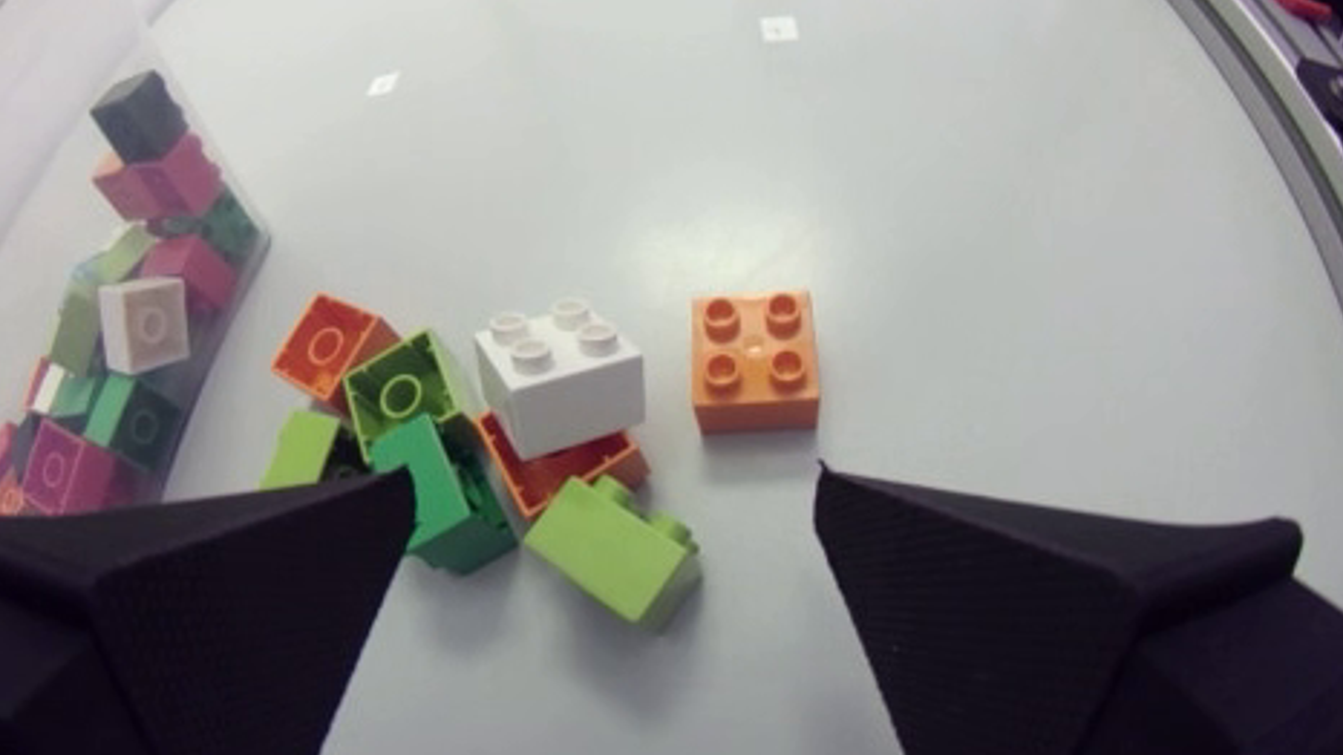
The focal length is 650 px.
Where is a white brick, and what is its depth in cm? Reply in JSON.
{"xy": [560, 364], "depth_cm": 14.3}
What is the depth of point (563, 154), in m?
0.244
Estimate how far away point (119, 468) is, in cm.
18.3
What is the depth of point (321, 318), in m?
0.203
